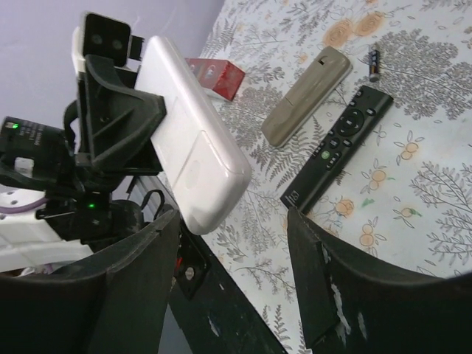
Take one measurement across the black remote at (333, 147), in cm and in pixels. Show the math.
Real size ≈ 3.6 cm
Edges: (323, 139), (349, 159)
Size in the image = √((349 - 323)² + (159 - 139)²) = 33 px
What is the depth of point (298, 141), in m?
0.359
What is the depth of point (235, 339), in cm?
34.7
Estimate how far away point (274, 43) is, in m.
0.453
